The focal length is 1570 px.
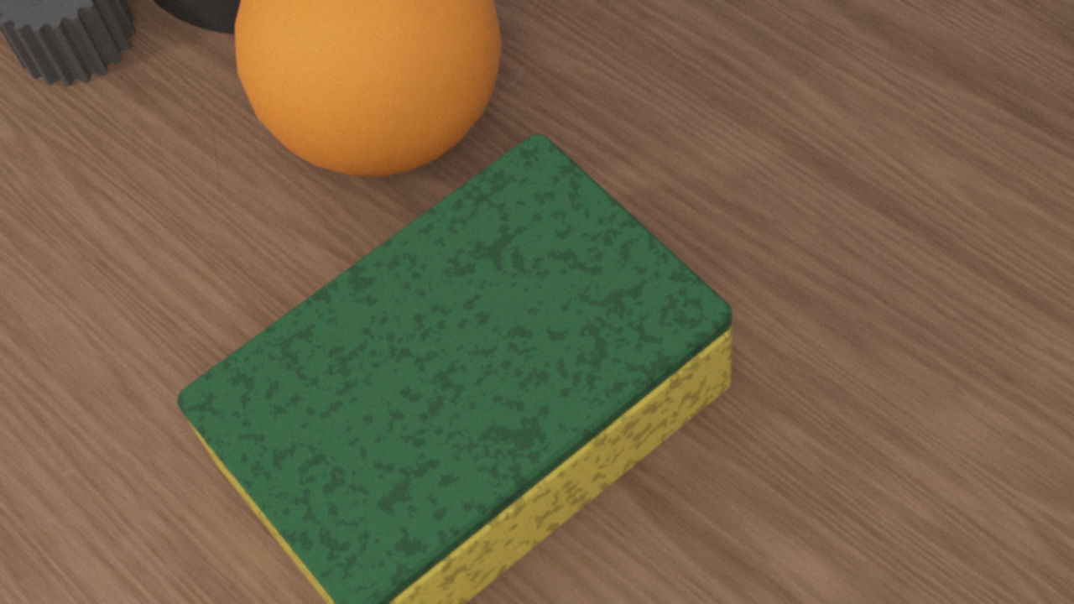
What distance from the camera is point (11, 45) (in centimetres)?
43.7

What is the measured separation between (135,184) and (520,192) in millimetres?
119

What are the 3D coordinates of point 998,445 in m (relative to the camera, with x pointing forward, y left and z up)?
(0.359, -0.106, -0.033)

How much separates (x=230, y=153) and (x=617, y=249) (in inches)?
4.96

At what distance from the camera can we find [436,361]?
34.4cm

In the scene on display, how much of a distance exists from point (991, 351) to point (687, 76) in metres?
0.11

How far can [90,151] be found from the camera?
1.406 feet

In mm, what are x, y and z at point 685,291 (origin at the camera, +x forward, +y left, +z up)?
(347, -33, 2)

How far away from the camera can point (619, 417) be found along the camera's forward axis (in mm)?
338

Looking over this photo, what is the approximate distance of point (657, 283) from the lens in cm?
34.8

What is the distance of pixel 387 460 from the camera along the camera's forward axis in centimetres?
33.3

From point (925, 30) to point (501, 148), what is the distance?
0.12 m

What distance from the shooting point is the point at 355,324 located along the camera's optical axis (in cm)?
35.1

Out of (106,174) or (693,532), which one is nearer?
(693,532)

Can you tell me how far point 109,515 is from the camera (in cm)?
37.2

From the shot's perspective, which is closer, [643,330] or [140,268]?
[643,330]

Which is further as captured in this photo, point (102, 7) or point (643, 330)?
point (102, 7)
